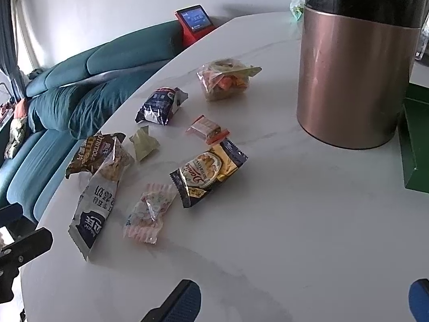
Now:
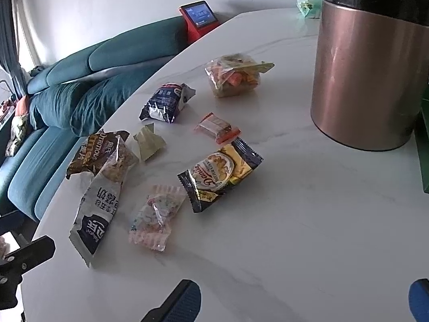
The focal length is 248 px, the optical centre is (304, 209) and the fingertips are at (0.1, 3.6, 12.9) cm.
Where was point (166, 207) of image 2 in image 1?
[158, 203]
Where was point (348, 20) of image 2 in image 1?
[327, 24]
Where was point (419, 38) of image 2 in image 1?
[397, 39]
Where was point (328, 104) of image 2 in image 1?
[312, 105]
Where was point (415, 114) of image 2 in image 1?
[396, 112]
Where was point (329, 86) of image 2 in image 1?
[312, 88]
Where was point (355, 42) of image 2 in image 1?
[335, 45]
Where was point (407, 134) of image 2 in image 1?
[389, 132]
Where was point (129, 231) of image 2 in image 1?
[124, 225]
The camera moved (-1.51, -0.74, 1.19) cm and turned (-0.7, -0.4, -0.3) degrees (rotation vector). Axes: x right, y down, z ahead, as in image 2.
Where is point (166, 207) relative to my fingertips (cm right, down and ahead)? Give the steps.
Match in image 1: (158, 203)
Lens distortion: too large to triangulate
Depth ≈ 21.7 cm
Right of the camera ≈ -13.6 cm
Down from the camera ≈ -0.2 cm
Offset = (right, down, depth) − fingertips = (-13.6, -0.2, 21.7) − (0.1, 3.6, 12.9) = (-13.7, -3.8, 8.8) cm
Would the fingertips close on that exact spot? no
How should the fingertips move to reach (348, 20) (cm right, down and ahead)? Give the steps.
Match in image 1: (327, 24)
Lens distortion: too large to triangulate
Depth ≈ 17.3 cm
Right of the camera ≈ 3.9 cm
Down from the camera ≈ -17.0 cm
Offset = (right, down, depth) − fingertips = (3.9, -17.0, 17.3) − (0.1, 3.6, 12.9) = (3.8, -20.6, 4.4) cm
Would the fingertips close on that exact spot? no
